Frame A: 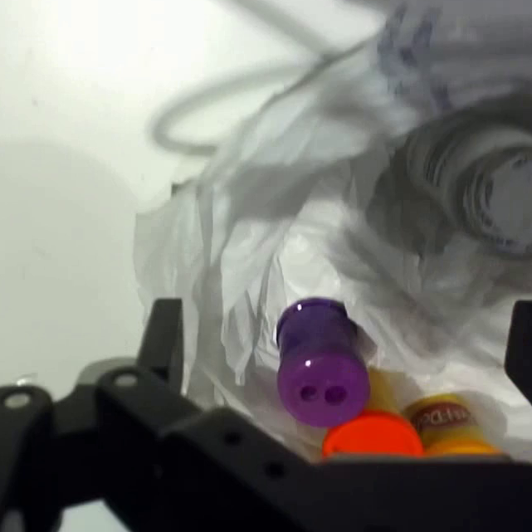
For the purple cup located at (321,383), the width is 0.042 meters.
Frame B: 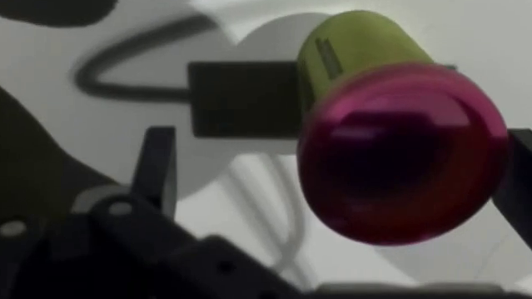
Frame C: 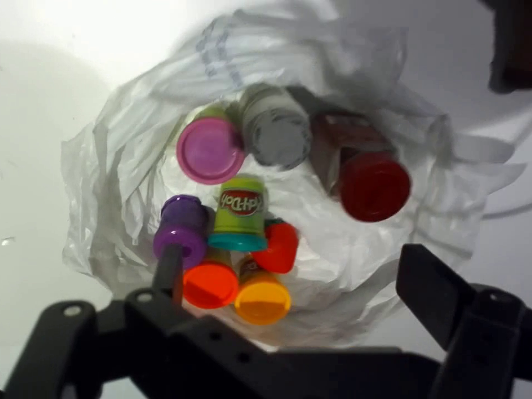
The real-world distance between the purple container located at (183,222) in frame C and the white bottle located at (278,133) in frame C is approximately 0.120 meters.
